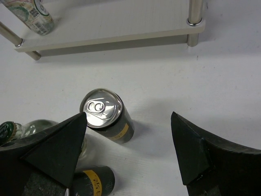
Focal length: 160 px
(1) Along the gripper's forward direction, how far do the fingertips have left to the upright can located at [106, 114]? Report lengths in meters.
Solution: 0.029 meters.
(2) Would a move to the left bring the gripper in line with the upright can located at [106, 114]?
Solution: Yes.
